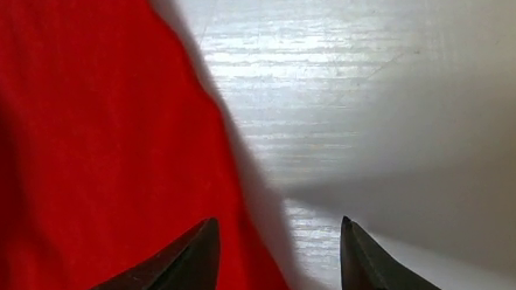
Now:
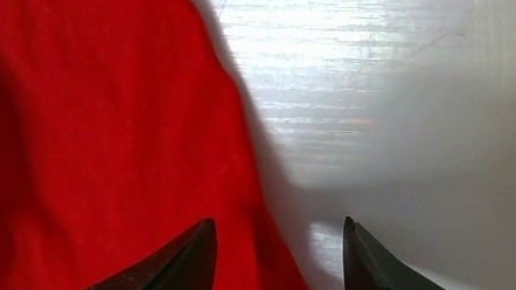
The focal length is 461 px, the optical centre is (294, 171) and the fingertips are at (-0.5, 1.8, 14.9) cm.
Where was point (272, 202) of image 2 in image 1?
[256, 215]
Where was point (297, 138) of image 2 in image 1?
[275, 153]
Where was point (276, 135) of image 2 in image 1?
[256, 151]
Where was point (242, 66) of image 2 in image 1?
[222, 88]
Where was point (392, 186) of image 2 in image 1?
[365, 193]
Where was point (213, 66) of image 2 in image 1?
[195, 90]
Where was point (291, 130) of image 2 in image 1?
[270, 146]
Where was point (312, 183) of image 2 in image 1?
[291, 194]
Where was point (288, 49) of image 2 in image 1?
[264, 72]
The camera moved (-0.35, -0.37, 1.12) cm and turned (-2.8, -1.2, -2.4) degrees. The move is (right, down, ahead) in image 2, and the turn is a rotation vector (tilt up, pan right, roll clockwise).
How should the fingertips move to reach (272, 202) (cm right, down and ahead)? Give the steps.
Same point in image 1: (256, 215)
Lens distortion: small, but the point shifts too little to triangulate reliably
Depth by eye ~ 15.9 cm
Right of the camera = (x - centre x) * depth / focal length = (272 - 294) * 15.9 / 461 = -0.8 cm
Down from the camera = (y - centre y) * depth / focal length = (202 - 171) * 15.9 / 461 = 1.1 cm
From the fingertips = (right, down, depth) - fingertips = (-0.8, 1.1, 15.9) - (-0.5, 1.8, 14.9) = (-0.3, -0.7, 1.0) cm
Is that point where the fingertips would close? maybe
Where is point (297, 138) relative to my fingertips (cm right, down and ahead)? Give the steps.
Same point in image 1: (275, 153)
Lens distortion: small
With the camera's turn undone = (275, 153) rotated by (2.8, 1.2, 2.4) degrees = (286, 130)
Parallax in x = 286 - 297 = -11 px
Pixels from centre = 286 - 294 = -8 px
Depth = (focal length * move right - pixels from centre * move ahead) / parallax = (461 * (-0.35) - (-8) * 1.12) / (-11) = (-161.35 - (-8.96)) / (-11) = -152.39 / (-11) = 13.9 cm
Right of the camera = (x - centre x) * depth / focal length = (297 - 294) * 13.9 / 461 = 0.1 cm
Down from the camera = (y - centre y) * depth / focal length = (138 - 171) * 13.9 / 461 = -1.0 cm
From the fingertips = (right, down, depth) - fingertips = (0.1, -1.0, 13.9) - (-0.5, 1.8, 14.9) = (0.6, -2.8, -1.0) cm
Is that point where the fingertips would close? no
